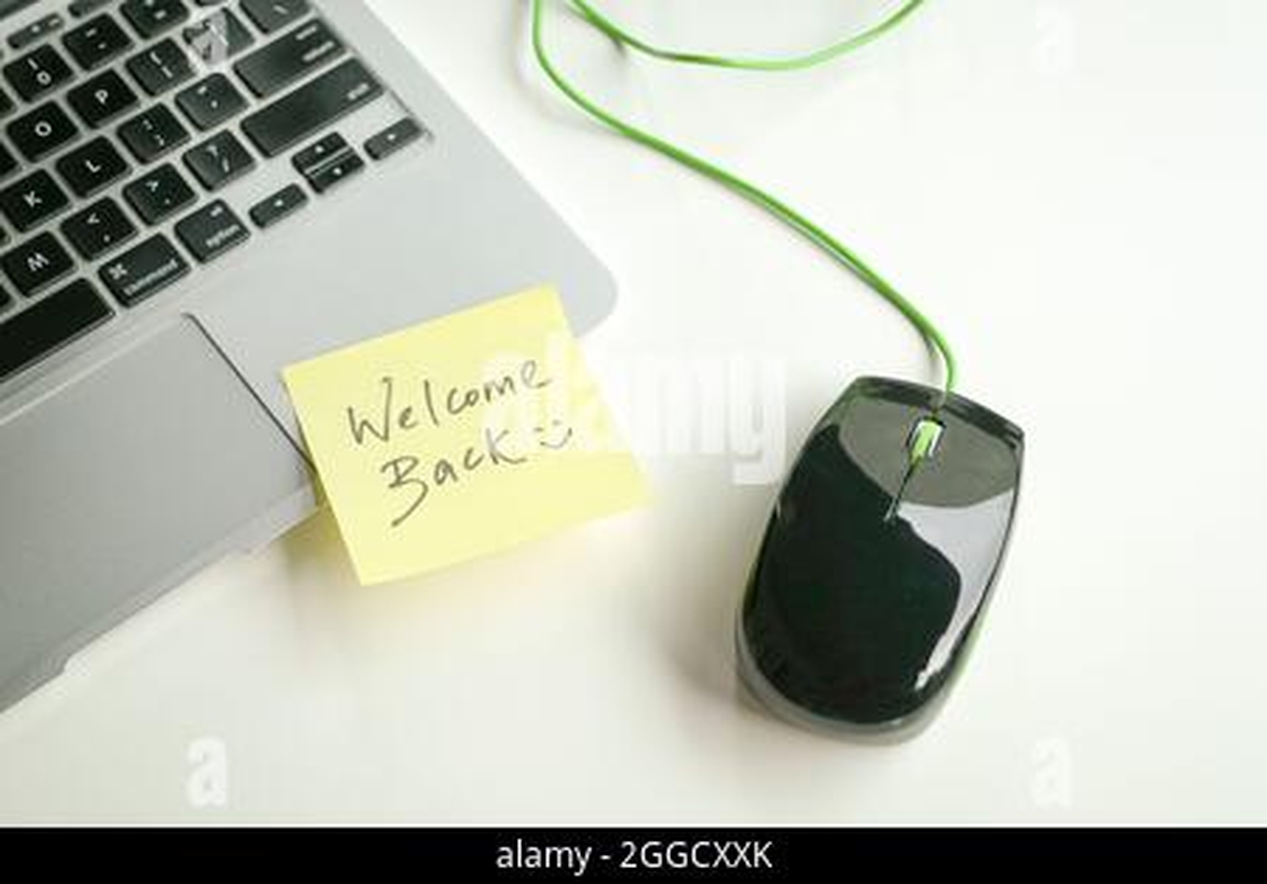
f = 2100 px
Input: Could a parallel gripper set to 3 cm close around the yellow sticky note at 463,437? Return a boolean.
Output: False
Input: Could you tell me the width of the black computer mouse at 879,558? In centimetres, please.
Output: About 5.6 cm, judging by the image.
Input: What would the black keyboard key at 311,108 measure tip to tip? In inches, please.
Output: Maybe 1.4 in.
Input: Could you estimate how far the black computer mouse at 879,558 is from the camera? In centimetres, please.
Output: 51.4 cm, roughly.
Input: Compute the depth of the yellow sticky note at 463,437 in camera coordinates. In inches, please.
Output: It's roughly 21.5 in from the lens.
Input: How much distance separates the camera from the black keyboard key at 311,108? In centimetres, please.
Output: The depth is 56.8 cm.
